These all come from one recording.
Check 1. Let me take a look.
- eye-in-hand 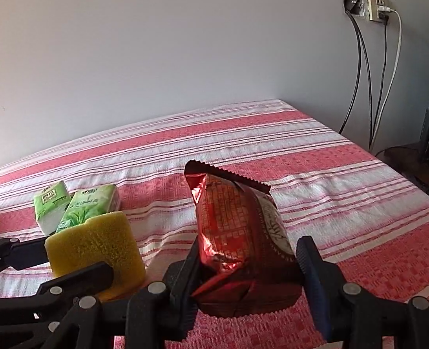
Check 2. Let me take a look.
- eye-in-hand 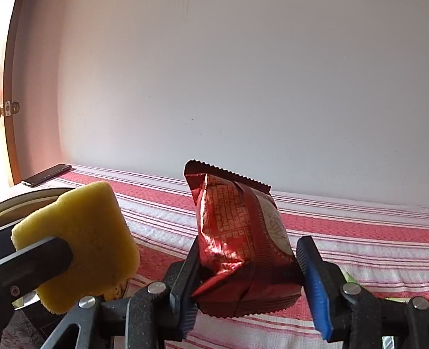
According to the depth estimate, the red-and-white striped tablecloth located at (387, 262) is 24 centimetres from the camera.
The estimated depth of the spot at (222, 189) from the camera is 11 centimetres.
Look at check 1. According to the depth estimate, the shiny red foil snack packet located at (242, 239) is 9 centimetres from the camera.
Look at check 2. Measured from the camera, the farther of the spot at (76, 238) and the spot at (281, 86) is the spot at (281, 86).
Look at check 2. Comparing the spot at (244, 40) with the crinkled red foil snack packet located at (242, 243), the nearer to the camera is the crinkled red foil snack packet located at (242, 243).
